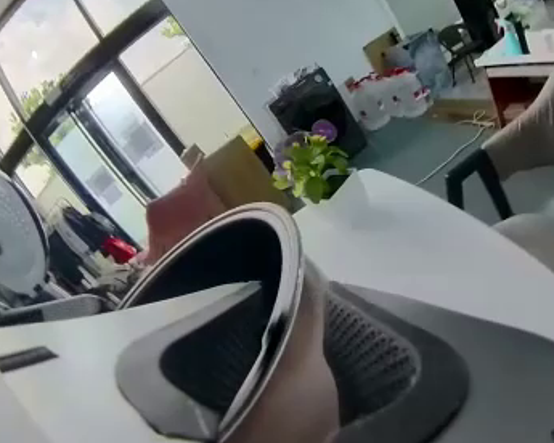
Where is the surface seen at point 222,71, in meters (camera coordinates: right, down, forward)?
(-0.641, -1.640, 2.329)

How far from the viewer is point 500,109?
96.1cm

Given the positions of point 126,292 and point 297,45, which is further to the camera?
point 126,292

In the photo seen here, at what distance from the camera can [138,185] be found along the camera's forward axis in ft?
9.95

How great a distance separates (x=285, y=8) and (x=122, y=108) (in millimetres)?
2368

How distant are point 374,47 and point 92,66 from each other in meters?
3.64

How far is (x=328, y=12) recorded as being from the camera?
2.13 metres

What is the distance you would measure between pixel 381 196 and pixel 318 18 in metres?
2.95

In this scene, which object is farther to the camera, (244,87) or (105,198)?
(105,198)

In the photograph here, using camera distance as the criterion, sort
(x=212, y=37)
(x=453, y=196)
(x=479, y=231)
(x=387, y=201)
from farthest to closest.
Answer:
1. (x=212, y=37)
2. (x=453, y=196)
3. (x=387, y=201)
4. (x=479, y=231)

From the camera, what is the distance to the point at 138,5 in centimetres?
201.6

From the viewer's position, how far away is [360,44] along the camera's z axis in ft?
7.68

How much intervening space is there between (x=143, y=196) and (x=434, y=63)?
4.12 m

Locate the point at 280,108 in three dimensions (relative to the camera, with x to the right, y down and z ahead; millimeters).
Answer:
(18, -910, 1809)

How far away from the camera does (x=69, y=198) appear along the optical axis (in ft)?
9.50

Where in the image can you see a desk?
[535, 44]

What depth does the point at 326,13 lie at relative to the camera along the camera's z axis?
2.13 m

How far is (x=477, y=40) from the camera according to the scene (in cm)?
195.6
